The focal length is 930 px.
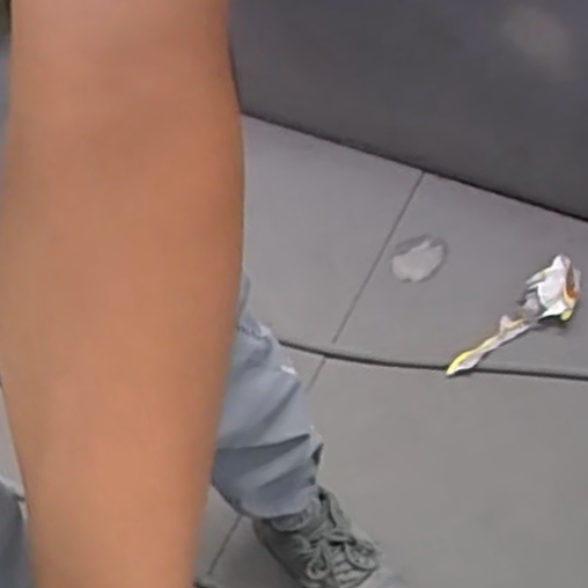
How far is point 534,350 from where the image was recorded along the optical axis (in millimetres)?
1255

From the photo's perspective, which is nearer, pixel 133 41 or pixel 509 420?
pixel 133 41

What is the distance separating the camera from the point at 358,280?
1.323 metres

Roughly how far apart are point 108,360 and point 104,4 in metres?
0.115

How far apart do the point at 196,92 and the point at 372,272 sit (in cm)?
101.7

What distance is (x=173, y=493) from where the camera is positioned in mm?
326

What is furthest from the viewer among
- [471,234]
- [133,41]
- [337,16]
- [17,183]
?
[471,234]

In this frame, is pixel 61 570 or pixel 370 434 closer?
pixel 61 570

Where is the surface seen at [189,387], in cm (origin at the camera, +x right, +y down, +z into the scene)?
(-3.6, 3.3, 33.4)

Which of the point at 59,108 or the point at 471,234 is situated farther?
the point at 471,234

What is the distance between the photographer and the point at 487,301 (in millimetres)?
1256

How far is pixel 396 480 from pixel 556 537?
21.3 cm

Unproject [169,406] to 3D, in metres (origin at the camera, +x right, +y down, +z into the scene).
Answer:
(-0.043, 0.040, 0.329)

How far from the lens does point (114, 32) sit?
308mm

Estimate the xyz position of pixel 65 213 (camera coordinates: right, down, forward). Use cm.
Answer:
(-7.7, -2.7, 33.2)

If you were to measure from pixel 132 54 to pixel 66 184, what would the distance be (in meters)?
0.051

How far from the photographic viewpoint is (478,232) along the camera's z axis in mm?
1306

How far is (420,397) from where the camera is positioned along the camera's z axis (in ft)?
4.016

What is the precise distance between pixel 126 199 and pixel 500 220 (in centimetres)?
104.0

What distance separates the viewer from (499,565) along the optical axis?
1101 mm

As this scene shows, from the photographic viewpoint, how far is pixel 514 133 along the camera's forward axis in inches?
49.19

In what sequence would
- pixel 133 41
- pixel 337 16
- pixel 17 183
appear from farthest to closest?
pixel 337 16, pixel 17 183, pixel 133 41

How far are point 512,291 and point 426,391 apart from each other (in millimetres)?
184
